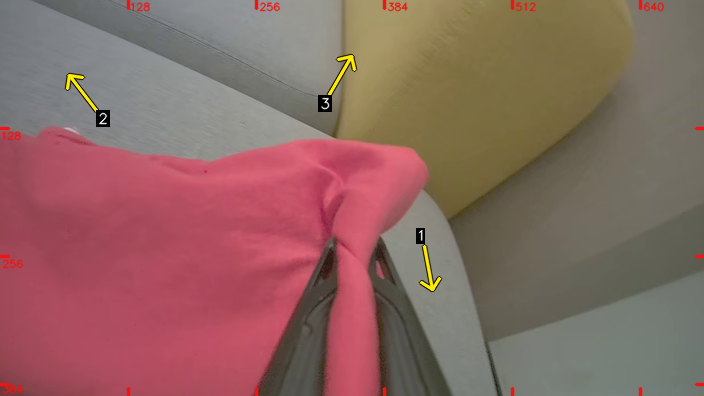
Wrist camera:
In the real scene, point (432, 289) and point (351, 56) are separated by 54.4 centimetres, point to point.
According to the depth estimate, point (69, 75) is 21.9 centimetres from the camera.
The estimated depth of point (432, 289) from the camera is 29.5 centimetres.
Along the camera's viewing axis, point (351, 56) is 64.6 centimetres out.
